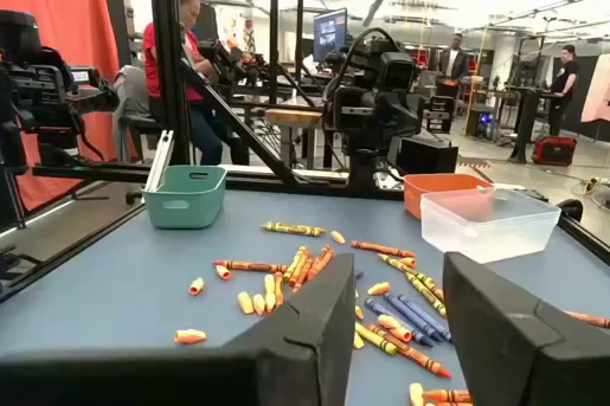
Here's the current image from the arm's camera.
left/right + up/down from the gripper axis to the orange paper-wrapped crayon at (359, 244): 0.6 inches left, 7.2 inches down
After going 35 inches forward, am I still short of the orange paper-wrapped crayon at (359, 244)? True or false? false
